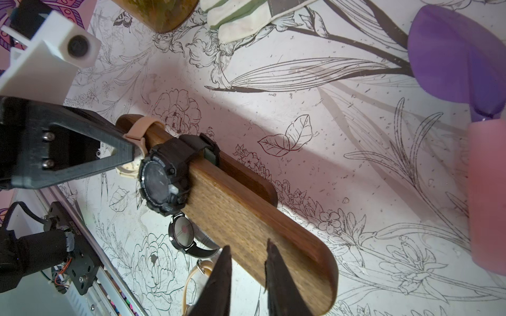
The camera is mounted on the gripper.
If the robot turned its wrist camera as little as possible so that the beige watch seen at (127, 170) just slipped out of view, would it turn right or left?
right
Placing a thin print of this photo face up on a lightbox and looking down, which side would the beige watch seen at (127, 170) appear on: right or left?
left
